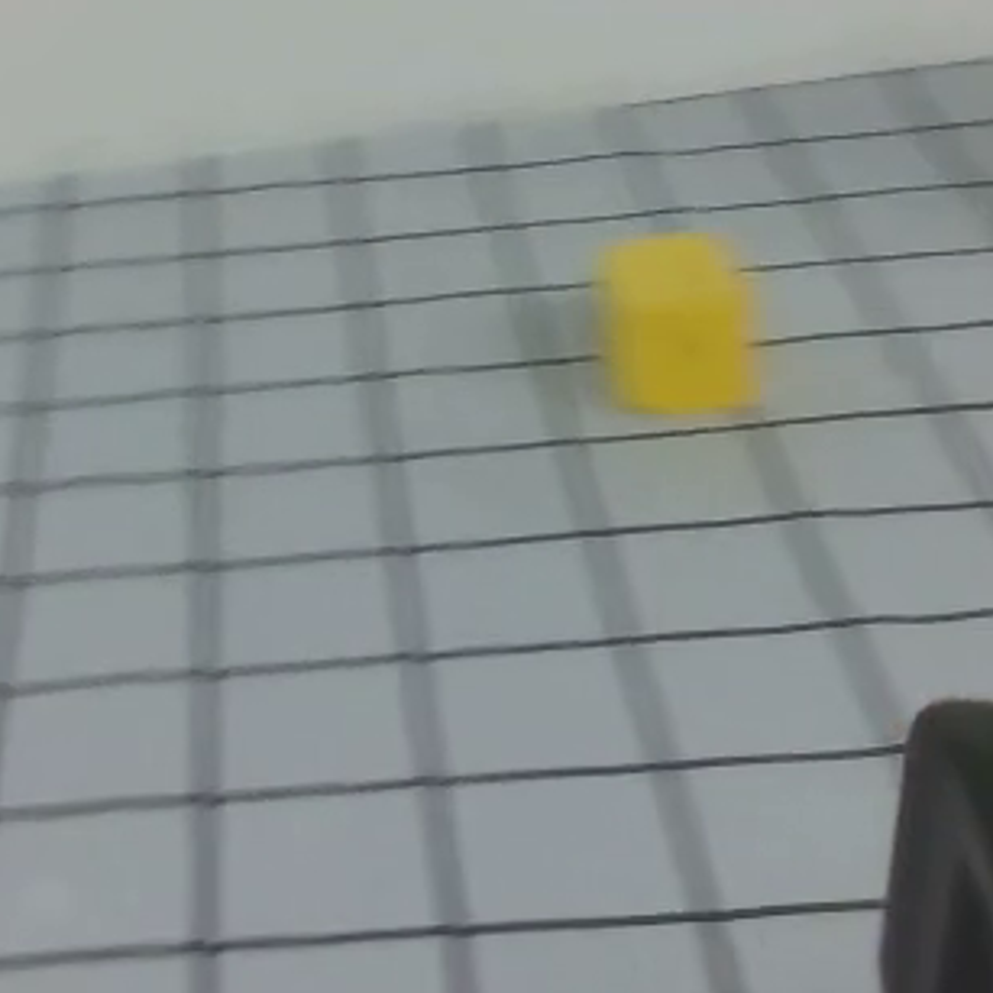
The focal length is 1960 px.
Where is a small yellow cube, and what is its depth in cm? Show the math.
Pixel: (671, 292)
Opposite edges: (671, 238), (681, 412)
Size in pixels = sqrt((681 - 671)^2 + (412 - 238)^2) = 174 px
Physical size: about 4.7 cm
Distance = focal length * physical size / size in pixels = 1960 * 4.7 / 174 = 52.9 cm
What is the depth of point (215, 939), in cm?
38.0
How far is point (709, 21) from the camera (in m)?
0.684
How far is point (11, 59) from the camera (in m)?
0.669
